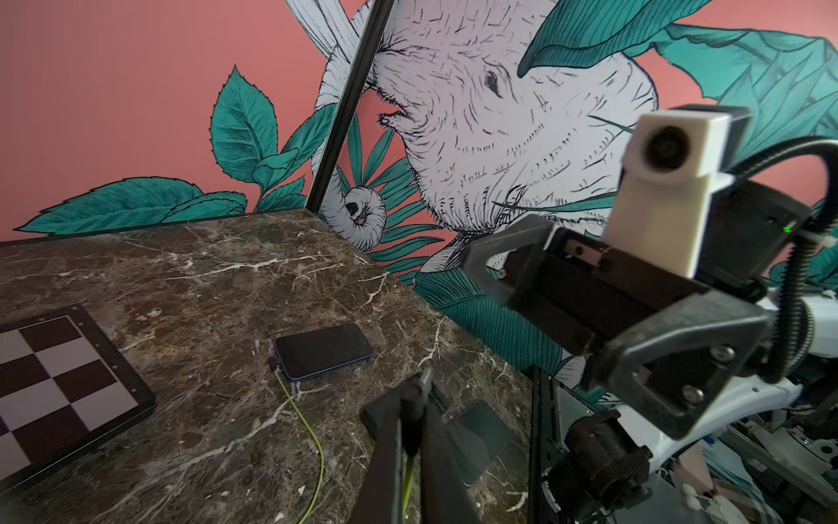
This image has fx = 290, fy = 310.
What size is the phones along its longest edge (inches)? around 5.7 inches
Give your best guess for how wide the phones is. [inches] around 2.7 inches
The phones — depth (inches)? around 17.7 inches
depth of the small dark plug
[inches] around 3.3 inches
